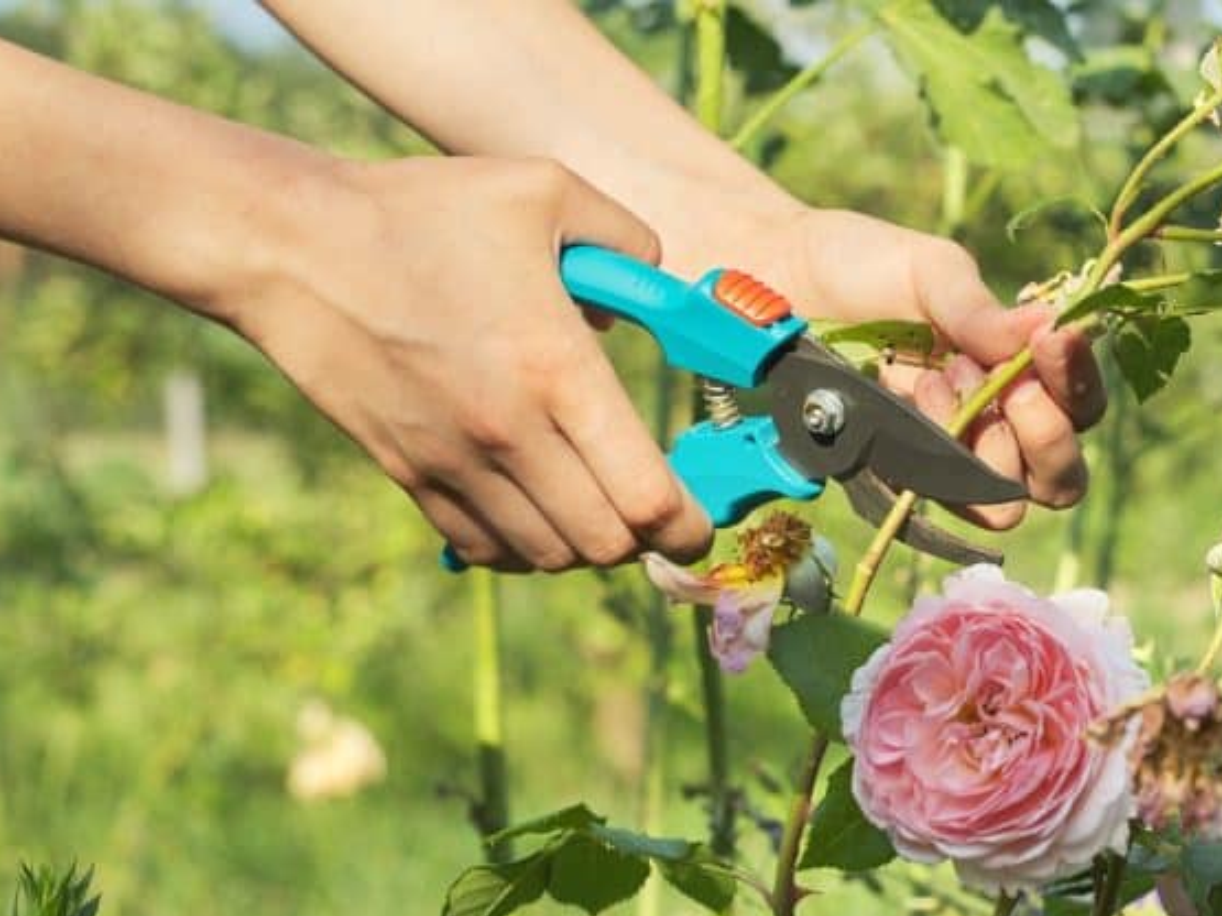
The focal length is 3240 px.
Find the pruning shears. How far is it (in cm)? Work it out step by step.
Location: (798, 404)
Edge pixels: (560, 267), (996, 553)
Size in the image = √((996 - 560)² + (553 - 267)²) = 521 px
True size ≈ 14.6 cm
Depth = focal length · true size / size in the image = 3240 · 14.6 / 521 = 90.8 cm
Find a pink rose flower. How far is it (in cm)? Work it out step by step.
Location: (996, 732)
Edge pixels: (985, 888), (998, 569)
Size in the image = √((998 - 985)² + (888 - 569)²) = 319 px
True size ≈ 7.8 cm
Depth = focal length · true size / size in the image = 3240 · 7.8 / 319 = 79.2 cm
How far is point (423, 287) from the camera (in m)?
0.893
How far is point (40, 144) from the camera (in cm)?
90.6
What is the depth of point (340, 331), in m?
0.907
